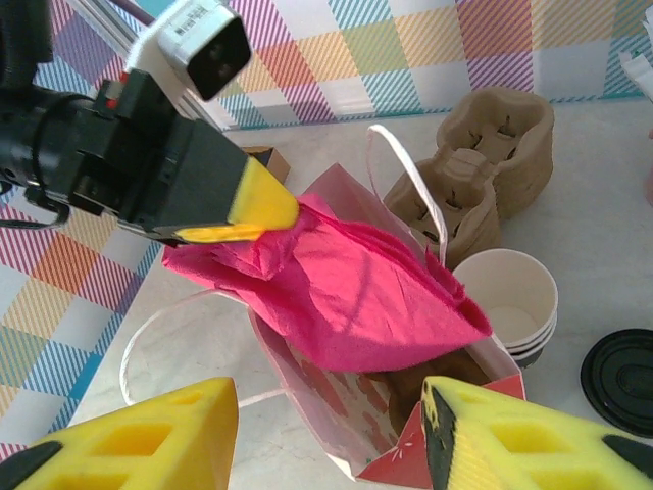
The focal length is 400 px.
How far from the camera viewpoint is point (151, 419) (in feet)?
0.232

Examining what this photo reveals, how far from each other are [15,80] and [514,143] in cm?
45.0

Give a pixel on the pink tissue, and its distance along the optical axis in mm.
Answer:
[347, 296], 230 mm

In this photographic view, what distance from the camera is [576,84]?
1.840 ft

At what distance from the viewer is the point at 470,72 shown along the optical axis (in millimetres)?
603

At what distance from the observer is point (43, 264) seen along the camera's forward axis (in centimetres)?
69.3

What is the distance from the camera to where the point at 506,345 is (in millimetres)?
318

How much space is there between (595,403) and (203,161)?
40.1cm

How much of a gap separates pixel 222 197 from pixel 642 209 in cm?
49.5

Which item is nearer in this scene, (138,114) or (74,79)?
(138,114)

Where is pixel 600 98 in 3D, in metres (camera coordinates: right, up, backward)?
(0.398, 0.211, -0.566)

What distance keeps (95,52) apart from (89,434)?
86.5cm

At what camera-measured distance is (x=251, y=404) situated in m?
0.559

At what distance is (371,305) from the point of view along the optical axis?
227 mm

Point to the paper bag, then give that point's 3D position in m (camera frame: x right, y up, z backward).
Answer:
(342,409), at (0.014, -0.113, -0.277)

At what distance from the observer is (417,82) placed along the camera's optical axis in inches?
25.63

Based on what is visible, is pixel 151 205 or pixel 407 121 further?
pixel 407 121

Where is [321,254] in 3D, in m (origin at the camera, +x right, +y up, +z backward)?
(0.000, -0.005, -0.222)

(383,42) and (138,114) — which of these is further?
(383,42)
